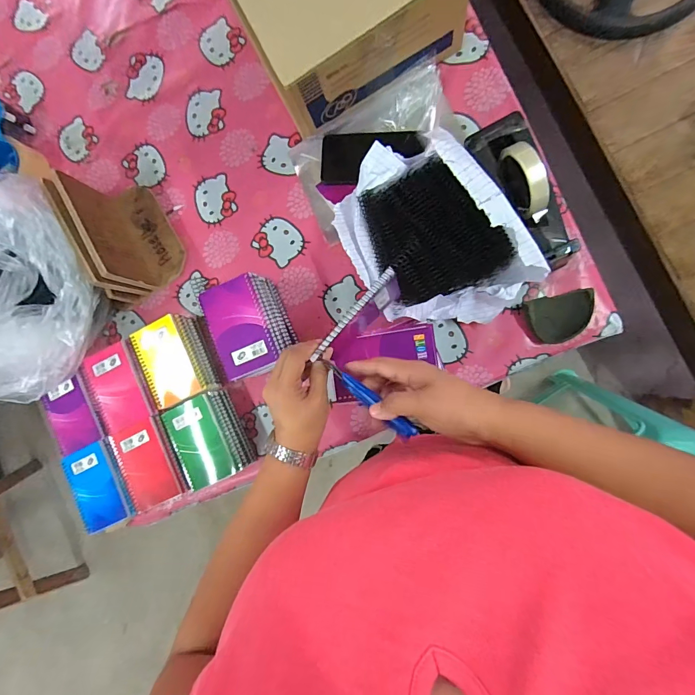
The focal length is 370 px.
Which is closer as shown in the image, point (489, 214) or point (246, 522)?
point (246, 522)

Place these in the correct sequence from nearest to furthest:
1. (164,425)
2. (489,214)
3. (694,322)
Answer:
1. (489,214)
2. (164,425)
3. (694,322)

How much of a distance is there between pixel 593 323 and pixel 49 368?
2.566 feet

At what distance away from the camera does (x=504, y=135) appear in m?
0.473

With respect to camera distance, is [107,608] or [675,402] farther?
[107,608]

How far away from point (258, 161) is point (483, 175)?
0.381 m

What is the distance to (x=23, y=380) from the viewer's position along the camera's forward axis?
51.4cm

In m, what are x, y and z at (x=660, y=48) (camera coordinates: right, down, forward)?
(0.685, -0.653, 0.813)

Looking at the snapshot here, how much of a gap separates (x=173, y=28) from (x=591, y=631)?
93.3 centimetres

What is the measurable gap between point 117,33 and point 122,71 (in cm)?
7.3

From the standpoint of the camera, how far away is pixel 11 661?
55.06 inches

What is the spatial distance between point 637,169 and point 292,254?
31.49 inches

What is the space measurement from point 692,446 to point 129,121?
114.1cm

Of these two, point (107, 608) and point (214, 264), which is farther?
point (107, 608)

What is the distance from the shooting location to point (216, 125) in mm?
640

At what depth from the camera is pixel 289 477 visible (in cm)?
40.0

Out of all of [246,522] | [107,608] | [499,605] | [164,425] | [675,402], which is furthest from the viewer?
[107,608]

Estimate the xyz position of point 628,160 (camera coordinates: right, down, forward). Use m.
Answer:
(0.627, -0.417, 0.828)

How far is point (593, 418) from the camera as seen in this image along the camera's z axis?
1139mm

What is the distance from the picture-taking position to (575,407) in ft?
3.726

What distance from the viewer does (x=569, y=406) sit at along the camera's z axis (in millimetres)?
1141

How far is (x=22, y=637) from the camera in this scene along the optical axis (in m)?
1.383

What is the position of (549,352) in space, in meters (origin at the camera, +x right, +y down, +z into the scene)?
(0.290, 0.007, 0.535)
